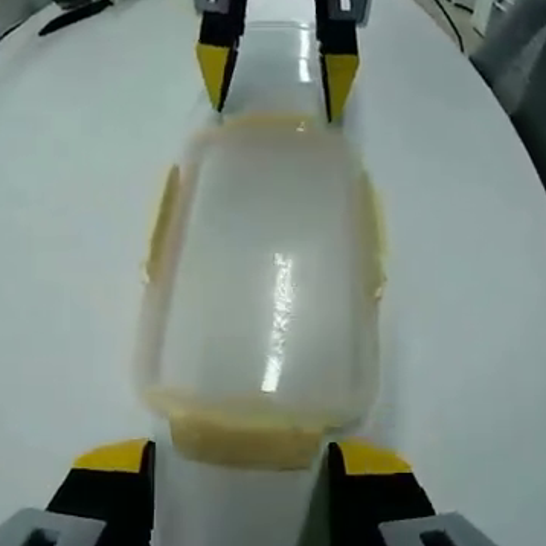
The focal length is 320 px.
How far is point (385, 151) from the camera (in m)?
0.186
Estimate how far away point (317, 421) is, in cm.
13.1
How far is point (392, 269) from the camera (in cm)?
15.5
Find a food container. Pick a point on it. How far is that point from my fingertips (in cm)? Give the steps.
Where the fingertips would meet: at (238, 419), depth ≈ 12.4 cm
Food container: at (256, 356), depth ≈ 14.5 cm
Ahead = object depth - fingertip depth = 14.5 - 12.4 = 2.1 cm
Right of the fingertips ≈ 0.8 cm
Down from the fingertips ≈ -2.2 cm
Distance = √(ahead² + right² + down²) = √(2.1² + 0.8² + (-2.2)²) = 3.1 cm
